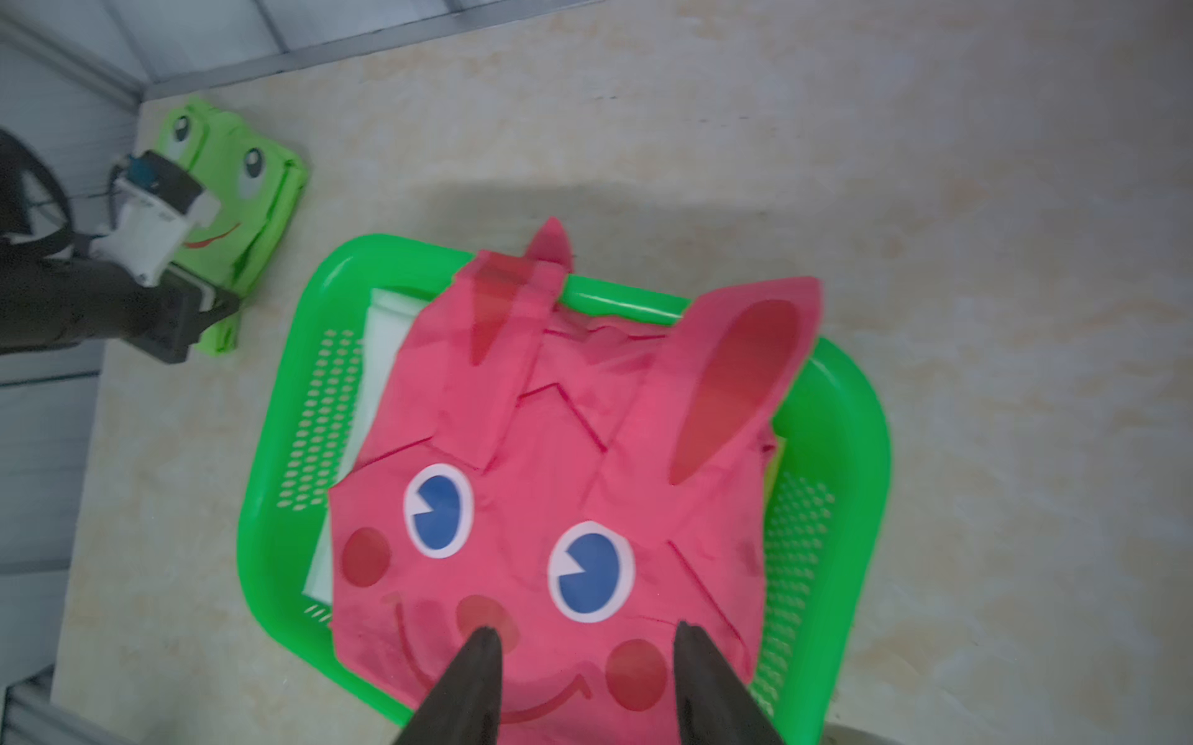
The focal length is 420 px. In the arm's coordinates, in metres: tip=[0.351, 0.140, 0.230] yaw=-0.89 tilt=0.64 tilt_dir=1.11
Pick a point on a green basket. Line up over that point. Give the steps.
Green basket: at (834, 469)
Going straight down, the gripper lands at: (663, 524)
Offset right in the picture ≈ 0.082 m
Offset up in the picture ≈ 0.028 m
Picture right, in the arm's axes = (cos(yaw), sin(yaw)) = (cos(-0.89), sin(-0.89)) = (0.629, -0.777)
Picture up, in the arm's axes = (-sin(yaw), cos(yaw)) = (0.777, 0.629)
Move = offset right · picture right + offset up · picture up = 0.082 · (0.629, -0.777) + 0.028 · (0.777, 0.629) = (0.073, -0.046) m
New position = tip + move = (0.351, 0.140) + (0.073, -0.046) = (0.424, 0.094) m
Length of the move = √(0.073² + (-0.046)²) = 0.086 m
Lined up before moving (within 0.02 m)? 0.086 ≥ 0.02, so no
